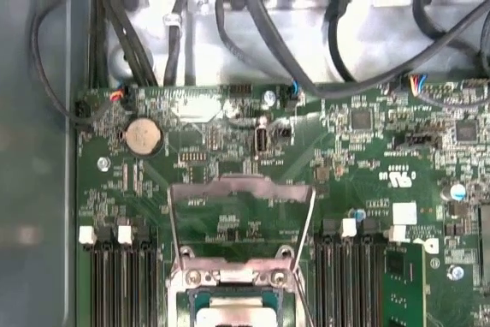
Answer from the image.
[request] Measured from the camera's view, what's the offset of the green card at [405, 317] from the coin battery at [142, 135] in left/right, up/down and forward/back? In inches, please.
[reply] right 5.2 / down 3.6 / back 1.0
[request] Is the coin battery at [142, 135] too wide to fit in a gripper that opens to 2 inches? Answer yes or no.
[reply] no
